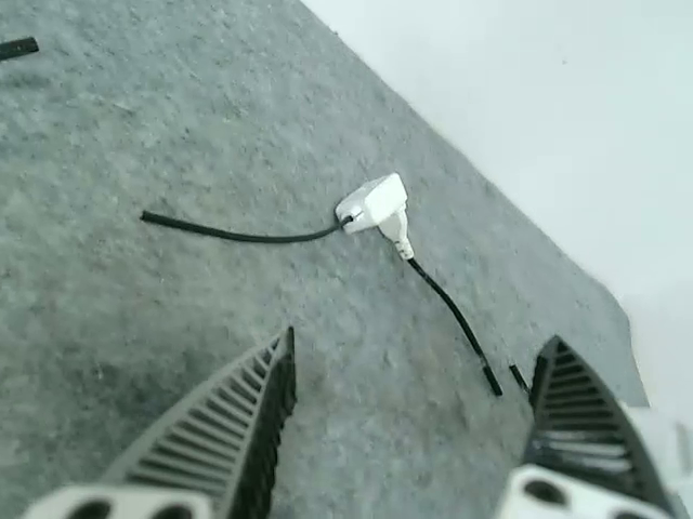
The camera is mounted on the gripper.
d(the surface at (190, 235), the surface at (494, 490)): 24 centimetres
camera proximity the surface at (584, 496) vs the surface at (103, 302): The surface at (584, 496)
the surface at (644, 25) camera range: 41 centimetres
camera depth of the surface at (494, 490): 31 centimetres
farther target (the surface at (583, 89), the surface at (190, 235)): The surface at (583, 89)
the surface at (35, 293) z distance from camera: 17 centimetres
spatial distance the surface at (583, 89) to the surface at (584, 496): 48 centimetres
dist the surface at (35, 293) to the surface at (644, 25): 48 centimetres
